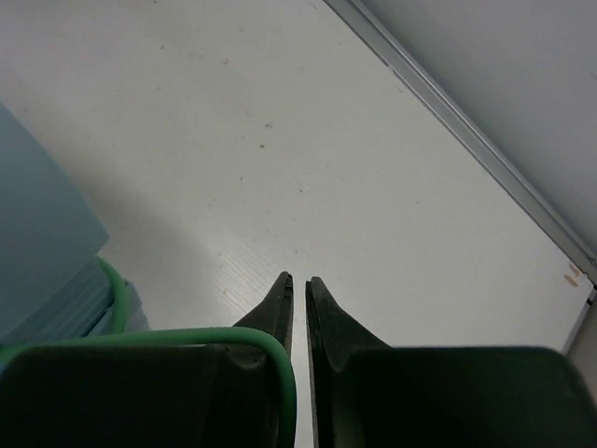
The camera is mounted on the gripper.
**Question:** Which one is farther, camera-wise: the point at (269,320) or the point at (566,77)?
**Answer:** the point at (566,77)

**Question:** In this photo, does the point at (503,243) lie less than 100 cm from the point the shot was taken from? True or false?
**Answer:** true

**Question:** how far away is the point at (367,227) from the camera in this shot
**Answer:** 46.7 cm

